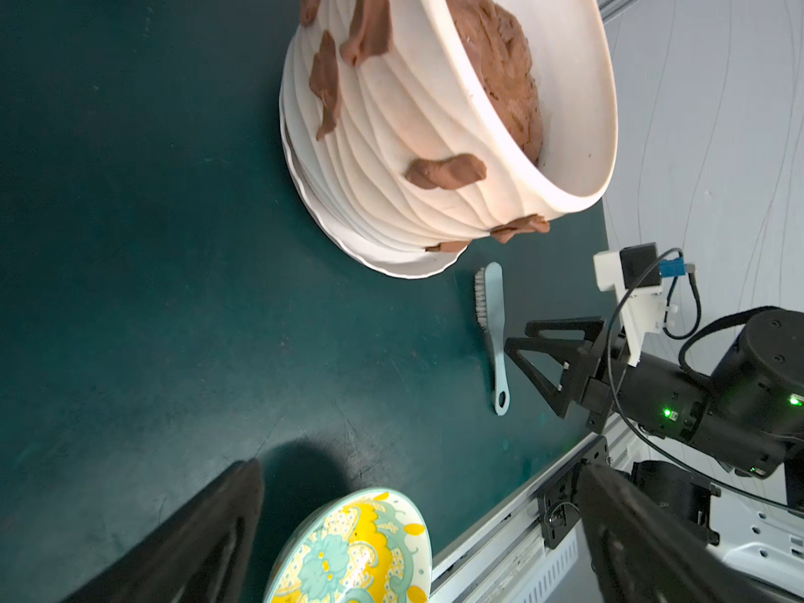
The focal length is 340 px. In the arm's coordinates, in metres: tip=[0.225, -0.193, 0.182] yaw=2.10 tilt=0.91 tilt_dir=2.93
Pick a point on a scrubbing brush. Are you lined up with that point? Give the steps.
Scrubbing brush: at (488, 281)
Going straight down, the gripper lands at: (252, 408)
Gap right in the picture ≈ 0.226 m
Gap up in the picture ≈ 0.103 m
Picture right, in the arm's axes = (cos(yaw), sin(yaw)) = (cos(2.10), sin(2.10)) = (-0.505, 0.863)
Picture up, in the arm's axes = (-sin(yaw), cos(yaw)) = (-0.863, -0.505)
Move = gap right × picture right + gap up × picture up = 0.226 × (-0.505, 0.863) + 0.103 × (-0.863, -0.505) = (-0.203, 0.143) m
Target = tip + move = (0.225, -0.193) + (-0.203, 0.143) = (0.022, -0.050) m
Distance to move = √((-0.203)² + 0.143²) = 0.248 m
Lined up (within 0.02 m)? 0.248 ≥ 0.02, so no
